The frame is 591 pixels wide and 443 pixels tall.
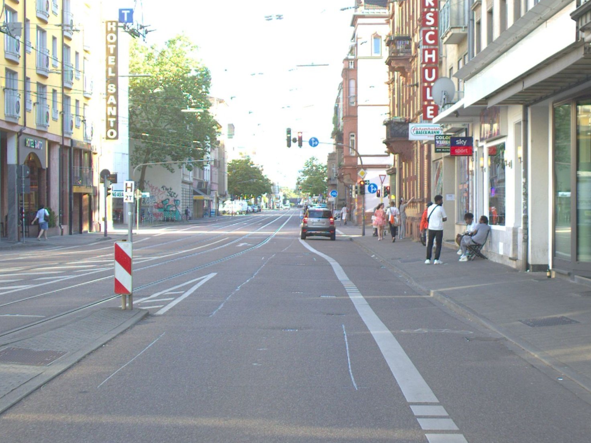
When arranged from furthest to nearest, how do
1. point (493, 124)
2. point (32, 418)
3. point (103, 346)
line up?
point (493, 124) → point (103, 346) → point (32, 418)

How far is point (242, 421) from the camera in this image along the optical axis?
9.75 m

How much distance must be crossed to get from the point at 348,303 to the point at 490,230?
46.2ft

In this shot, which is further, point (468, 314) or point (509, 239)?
point (509, 239)

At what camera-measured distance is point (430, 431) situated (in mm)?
9369

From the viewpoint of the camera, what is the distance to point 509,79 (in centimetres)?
2533

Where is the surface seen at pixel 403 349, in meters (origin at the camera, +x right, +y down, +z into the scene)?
(1.17, 1.37, 14.91)

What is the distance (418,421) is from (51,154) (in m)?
61.0

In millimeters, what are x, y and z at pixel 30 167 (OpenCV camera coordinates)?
(-12079, -2444, 63019)

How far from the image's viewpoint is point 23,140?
206 ft

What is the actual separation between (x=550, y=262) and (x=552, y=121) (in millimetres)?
3062

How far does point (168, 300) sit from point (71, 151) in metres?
51.7

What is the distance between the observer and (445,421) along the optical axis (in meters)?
9.81

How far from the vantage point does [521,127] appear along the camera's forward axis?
1313 inches

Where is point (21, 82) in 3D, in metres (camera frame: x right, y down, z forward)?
(-12.15, -6.11, 61.25)

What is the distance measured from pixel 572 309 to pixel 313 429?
10.7m

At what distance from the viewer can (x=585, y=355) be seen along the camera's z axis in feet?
46.3

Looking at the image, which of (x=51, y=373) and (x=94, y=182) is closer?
(x=51, y=373)

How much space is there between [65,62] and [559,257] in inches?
1782

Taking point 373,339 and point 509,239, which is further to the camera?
point 509,239

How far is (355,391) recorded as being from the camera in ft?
37.4

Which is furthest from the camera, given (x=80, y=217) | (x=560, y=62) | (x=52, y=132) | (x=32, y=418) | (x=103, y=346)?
(x=80, y=217)

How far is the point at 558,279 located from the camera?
1037 inches
